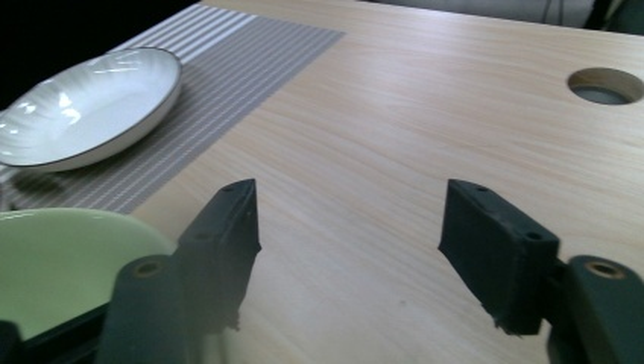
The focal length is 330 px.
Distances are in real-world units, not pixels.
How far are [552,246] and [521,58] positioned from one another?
29.0cm

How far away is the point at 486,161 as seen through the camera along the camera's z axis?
0.225 m

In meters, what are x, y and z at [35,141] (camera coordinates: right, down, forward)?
(-0.282, -0.039, 0.324)

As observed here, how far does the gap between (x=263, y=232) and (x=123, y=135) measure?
0.152 meters

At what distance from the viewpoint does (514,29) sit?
327 mm

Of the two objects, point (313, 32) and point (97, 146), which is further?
point (313, 32)

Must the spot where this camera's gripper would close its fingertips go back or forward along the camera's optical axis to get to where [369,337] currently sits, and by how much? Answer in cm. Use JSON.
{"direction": "forward", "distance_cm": 5.4}

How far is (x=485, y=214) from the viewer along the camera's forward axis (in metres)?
0.079

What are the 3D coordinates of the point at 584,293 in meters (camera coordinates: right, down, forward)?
(0.047, 0.020, 0.058)

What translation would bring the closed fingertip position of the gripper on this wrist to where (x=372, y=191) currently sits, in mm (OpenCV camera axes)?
(26, 1, 113)

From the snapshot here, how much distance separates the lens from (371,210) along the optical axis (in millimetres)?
216

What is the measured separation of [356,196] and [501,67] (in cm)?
18.8

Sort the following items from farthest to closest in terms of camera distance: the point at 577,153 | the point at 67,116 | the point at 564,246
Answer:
the point at 67,116 → the point at 577,153 → the point at 564,246

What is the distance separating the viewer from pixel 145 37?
476 millimetres

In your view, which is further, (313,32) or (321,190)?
(313,32)

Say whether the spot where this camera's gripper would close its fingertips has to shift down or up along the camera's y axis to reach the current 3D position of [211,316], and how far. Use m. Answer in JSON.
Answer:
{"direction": "down", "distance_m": 0.020}

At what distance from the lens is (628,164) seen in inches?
8.09

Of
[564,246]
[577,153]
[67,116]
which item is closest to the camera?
[564,246]

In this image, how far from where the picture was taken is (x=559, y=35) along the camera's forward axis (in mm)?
307

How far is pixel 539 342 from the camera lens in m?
0.152

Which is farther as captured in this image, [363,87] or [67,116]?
[67,116]

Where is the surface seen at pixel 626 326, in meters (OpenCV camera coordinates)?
(0.047, 0.022, 0.051)

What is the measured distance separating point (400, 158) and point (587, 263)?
0.178m

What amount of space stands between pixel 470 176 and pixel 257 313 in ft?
0.523

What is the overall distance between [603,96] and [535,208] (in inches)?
5.06

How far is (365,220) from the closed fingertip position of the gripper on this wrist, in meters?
0.103

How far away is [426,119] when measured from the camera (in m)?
0.263
